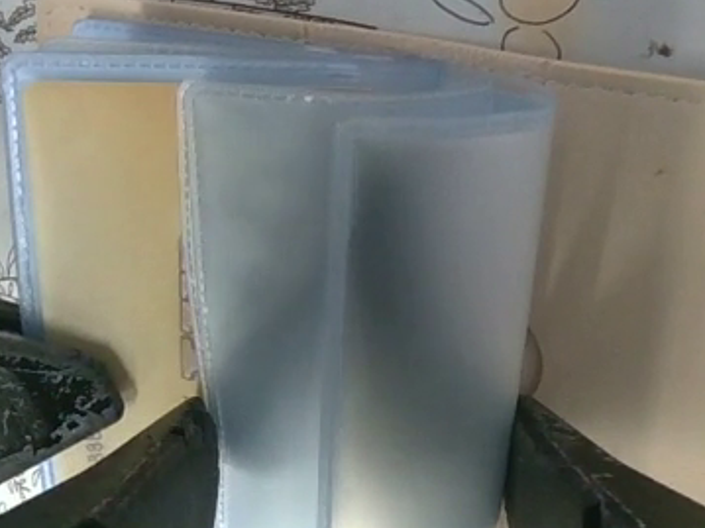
How far into the scene is pixel column 594, row 61, counting from the camera (centimeters)? 13.2 cm
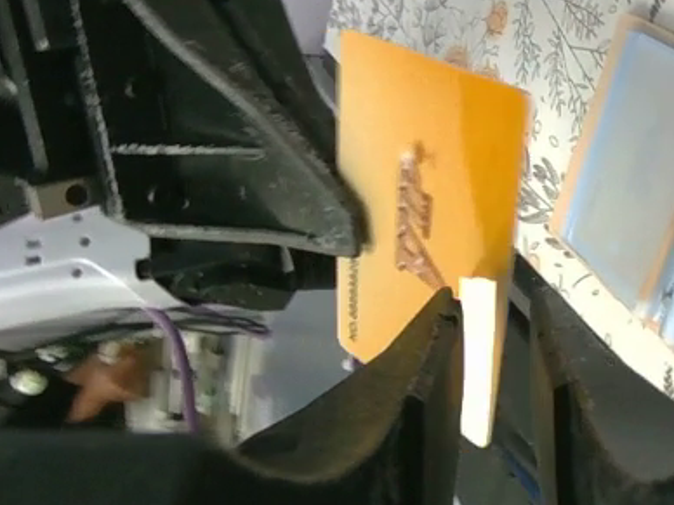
How far into the scene is pixel column 346, row 54, counting from the camera (centimeters)? 16.5 cm
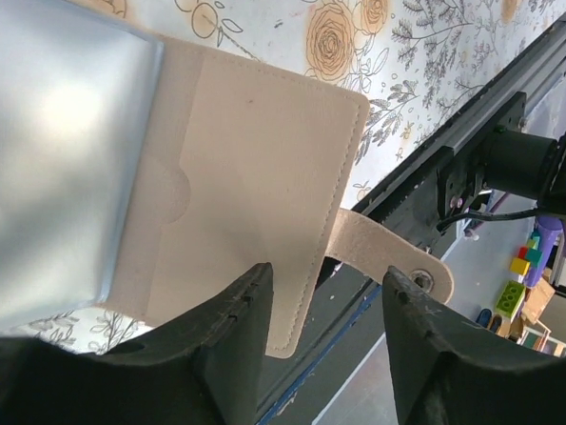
How far into the scene is pixel column 154, row 275, counting from the camera (centimeters)? 16.1 cm
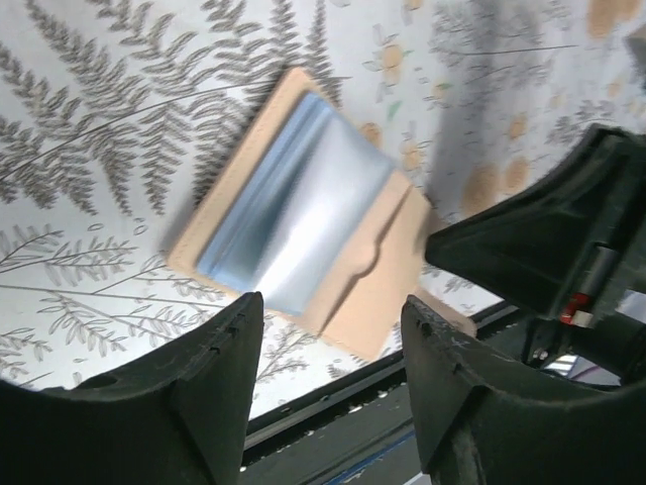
How far into the scene is pixel column 643, row 375, counting from the camera (centimeters)? 39.8 cm
